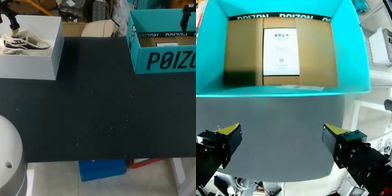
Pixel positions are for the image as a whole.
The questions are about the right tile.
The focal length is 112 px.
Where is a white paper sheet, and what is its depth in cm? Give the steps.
Position in the image: (280, 52)
Endpoints: (263, 52), (298, 51)
Size in the image = √((298 − 263)² + (52 − 51)²) = 35 px
Actual size ≈ 11.2 cm
Distance from the camera = focal length × actual size ÷ size in the image = 112 × 11.2 ÷ 35 = 35.8 cm
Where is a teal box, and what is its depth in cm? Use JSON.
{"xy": [204, 41], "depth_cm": 21.4}
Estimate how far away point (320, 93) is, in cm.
19.5
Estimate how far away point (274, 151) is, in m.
0.351
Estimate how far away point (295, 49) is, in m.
0.343
